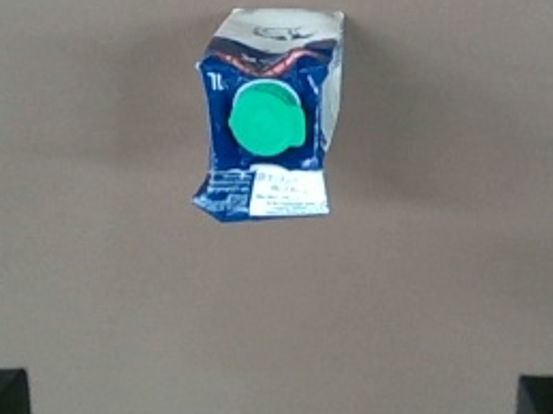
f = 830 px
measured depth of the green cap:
14.4in
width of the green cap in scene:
1.3in
